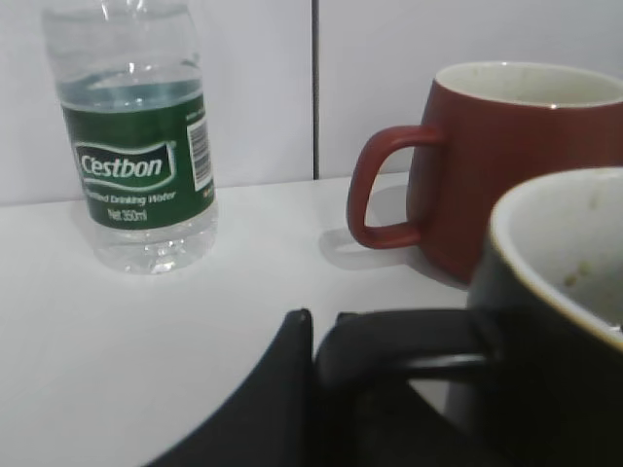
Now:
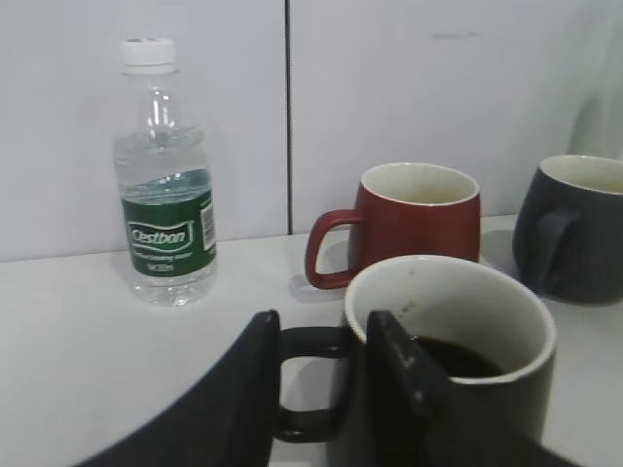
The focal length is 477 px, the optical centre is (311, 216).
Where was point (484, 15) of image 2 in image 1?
out of view
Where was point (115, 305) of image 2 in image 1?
[67, 272]
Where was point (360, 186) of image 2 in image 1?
[434, 87]
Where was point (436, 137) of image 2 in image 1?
[519, 42]
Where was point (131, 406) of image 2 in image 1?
[69, 440]
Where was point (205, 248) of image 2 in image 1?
[197, 188]
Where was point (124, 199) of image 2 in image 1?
[65, 107]
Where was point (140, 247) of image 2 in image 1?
[95, 183]
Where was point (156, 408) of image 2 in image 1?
[109, 445]
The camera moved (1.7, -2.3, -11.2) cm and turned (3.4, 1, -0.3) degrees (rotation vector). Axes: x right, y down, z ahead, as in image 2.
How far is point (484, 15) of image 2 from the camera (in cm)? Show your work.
Match in image 1: out of view, so can't triangulate
Depth by eye ≈ 39.7 cm
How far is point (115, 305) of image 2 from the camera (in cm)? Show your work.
Match in image 1: (67, 272)
Lens distortion: small
With the camera's turn undone = (67, 272) rotated by (-3.4, -1, 0.3) degrees = (54, 300)
Shift in x = 54 − 115 = -61 px
Pixels from centre = 54 − 311 = -257 px
Depth = (focal length × move right − pixels from centre × move ahead) / shift = (477 × 1.7 − (-257) × (-11.2)) / (-61) = (810.9 − 2878.4) / (-61) = -2067.5 / (-61) = 33.9 cm
